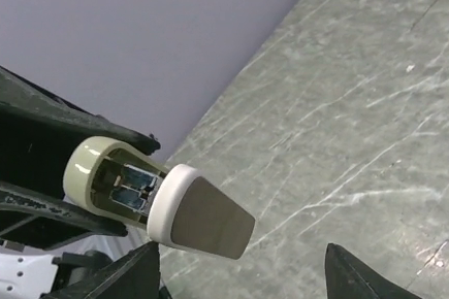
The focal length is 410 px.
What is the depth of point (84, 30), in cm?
63.2
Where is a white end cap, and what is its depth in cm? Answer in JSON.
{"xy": [162, 199], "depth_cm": 13.3}
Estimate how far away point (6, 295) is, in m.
0.45
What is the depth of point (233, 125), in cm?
67.8
